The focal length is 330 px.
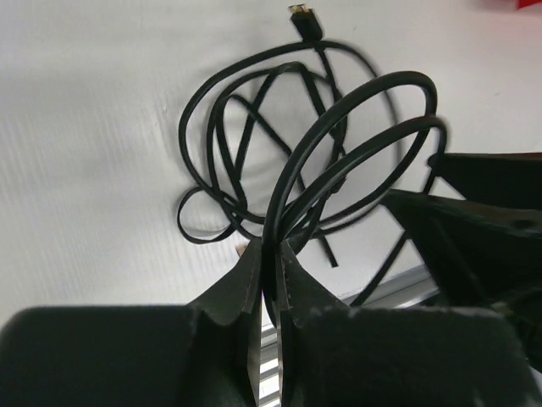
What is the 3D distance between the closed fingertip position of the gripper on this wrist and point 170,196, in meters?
0.139

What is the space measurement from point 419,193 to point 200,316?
0.186 metres

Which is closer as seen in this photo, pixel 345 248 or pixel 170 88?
pixel 170 88

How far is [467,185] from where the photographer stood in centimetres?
22.3

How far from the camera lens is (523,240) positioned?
0.487ft

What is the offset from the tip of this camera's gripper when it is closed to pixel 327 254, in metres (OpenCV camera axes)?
(0.056, 0.028, 0.181)

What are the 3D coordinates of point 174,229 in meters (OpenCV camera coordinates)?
(-0.079, 0.017, 0.267)

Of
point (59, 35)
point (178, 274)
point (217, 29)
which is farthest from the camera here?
point (178, 274)

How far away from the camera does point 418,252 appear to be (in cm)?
20.2

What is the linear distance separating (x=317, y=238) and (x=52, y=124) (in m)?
0.234

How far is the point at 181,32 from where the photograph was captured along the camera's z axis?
0.786 ft

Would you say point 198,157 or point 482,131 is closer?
point 198,157

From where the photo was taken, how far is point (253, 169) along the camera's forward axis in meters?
0.283

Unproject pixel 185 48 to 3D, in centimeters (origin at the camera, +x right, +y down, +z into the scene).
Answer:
(-6.4, -11.8, 24.3)

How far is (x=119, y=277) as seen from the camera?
0.258m

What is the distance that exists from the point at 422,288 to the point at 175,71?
0.359 meters

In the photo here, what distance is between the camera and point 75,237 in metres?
0.240

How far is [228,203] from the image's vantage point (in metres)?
0.275

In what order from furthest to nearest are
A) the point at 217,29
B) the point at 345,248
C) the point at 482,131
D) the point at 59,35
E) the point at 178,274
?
the point at 482,131, the point at 345,248, the point at 178,274, the point at 217,29, the point at 59,35

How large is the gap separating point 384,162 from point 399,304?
0.173 m

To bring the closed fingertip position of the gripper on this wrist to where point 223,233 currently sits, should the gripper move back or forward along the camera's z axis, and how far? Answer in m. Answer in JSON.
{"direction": "forward", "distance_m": 0.133}

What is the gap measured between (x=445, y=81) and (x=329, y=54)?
147 mm

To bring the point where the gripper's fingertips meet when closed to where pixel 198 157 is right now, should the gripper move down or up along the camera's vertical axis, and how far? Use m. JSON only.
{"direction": "up", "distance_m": 0.058}

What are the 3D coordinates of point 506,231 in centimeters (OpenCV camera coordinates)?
(10.8, 1.1, 15.3)

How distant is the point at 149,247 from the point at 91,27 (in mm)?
158

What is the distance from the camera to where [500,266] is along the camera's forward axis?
0.166 metres

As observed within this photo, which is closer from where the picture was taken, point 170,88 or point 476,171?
point 476,171
